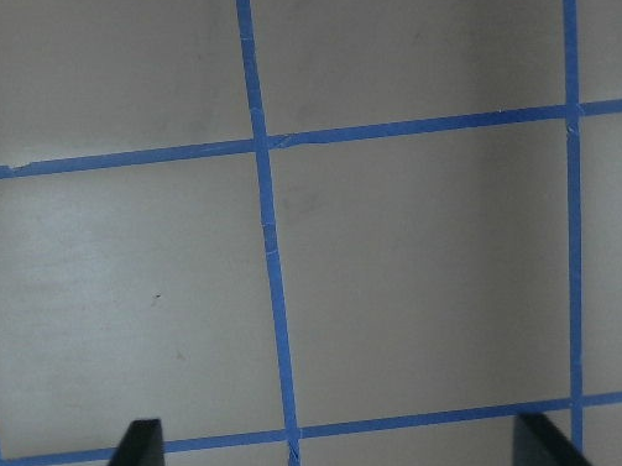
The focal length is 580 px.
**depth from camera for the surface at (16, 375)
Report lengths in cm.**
Maybe 45.7 centimeters.

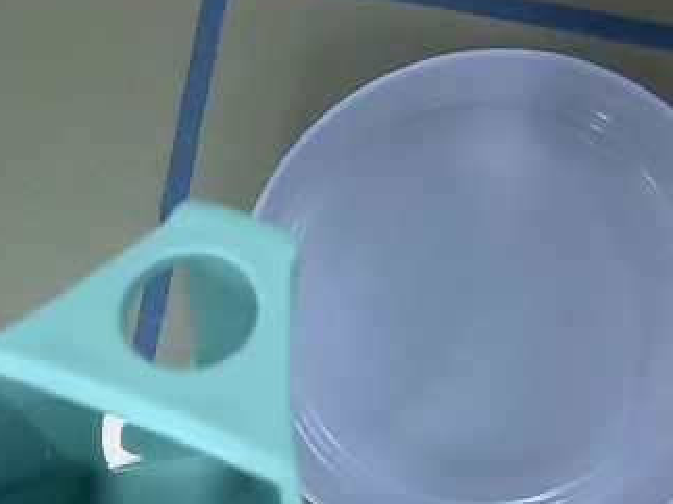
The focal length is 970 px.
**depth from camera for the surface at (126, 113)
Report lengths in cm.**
Maybe 39.3 centimeters.

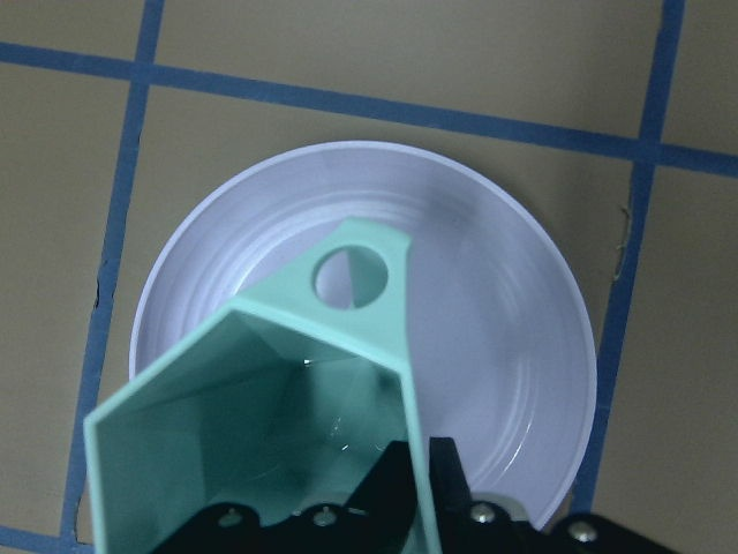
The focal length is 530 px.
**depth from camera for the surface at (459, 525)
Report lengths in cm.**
Maybe 11.0 centimeters.

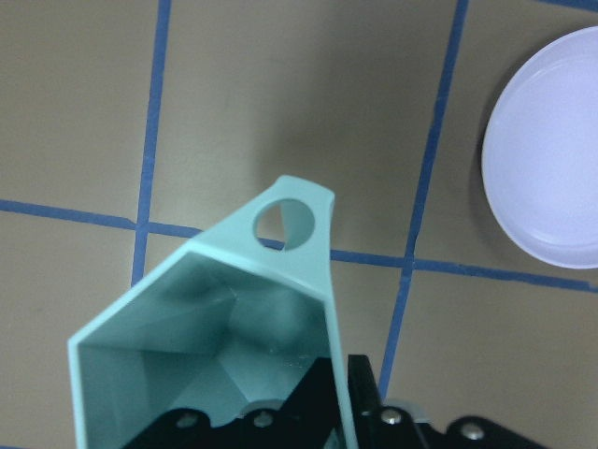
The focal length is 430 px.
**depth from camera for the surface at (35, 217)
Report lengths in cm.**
Maybe 37.3 centimeters.

